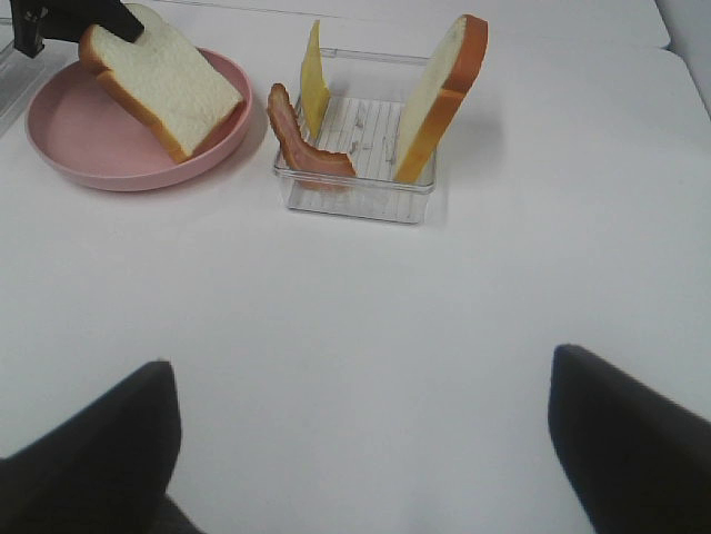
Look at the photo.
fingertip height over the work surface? 23.8 centimetres
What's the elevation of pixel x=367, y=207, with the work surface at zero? 1.5 centimetres
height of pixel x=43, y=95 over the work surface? 3.0 centimetres
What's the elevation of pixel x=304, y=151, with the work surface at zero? 4.3 centimetres
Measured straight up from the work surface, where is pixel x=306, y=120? 2.8 centimetres
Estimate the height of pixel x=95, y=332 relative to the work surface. 0.0 centimetres
